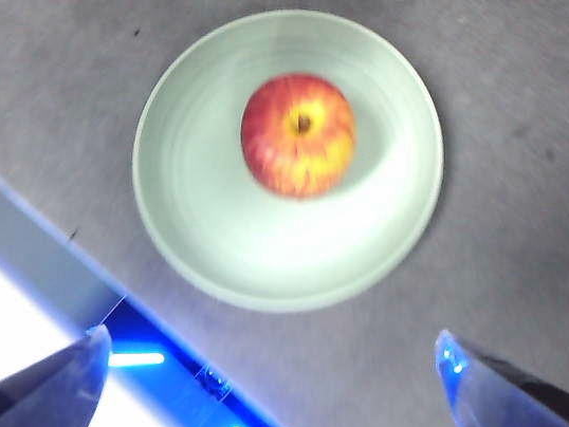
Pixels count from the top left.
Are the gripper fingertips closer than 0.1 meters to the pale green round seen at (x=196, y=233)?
no
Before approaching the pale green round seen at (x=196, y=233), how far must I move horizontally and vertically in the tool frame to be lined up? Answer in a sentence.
To center the pale green round seen at (x=196, y=233) on the tool axis, the gripper moves 0.056 meters to the left and 0.035 meters down.
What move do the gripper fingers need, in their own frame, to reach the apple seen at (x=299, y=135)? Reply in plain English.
To get to the apple seen at (x=299, y=135): 0.013 meters to the right, 0.037 meters up and 0.154 meters forward.
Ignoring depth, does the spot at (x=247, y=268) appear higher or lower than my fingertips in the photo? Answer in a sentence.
The spot at (x=247, y=268) is higher in the photo.
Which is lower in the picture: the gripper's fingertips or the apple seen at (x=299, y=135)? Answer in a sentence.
In the picture, the gripper's fingertips appear lower than the apple seen at (x=299, y=135).
